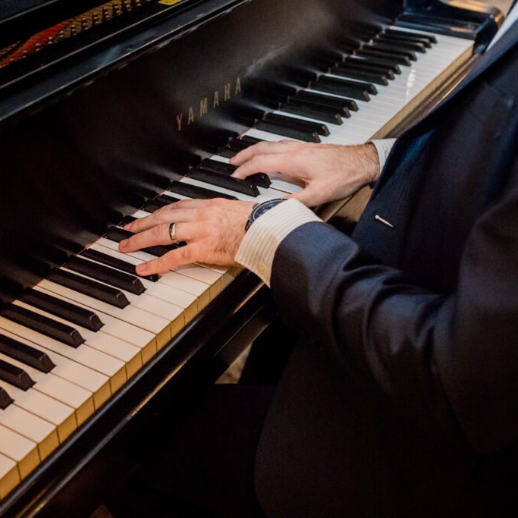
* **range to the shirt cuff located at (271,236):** 832 mm
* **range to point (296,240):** 810 mm
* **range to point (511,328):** 668 mm
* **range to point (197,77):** 1022 mm
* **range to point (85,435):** 796 mm
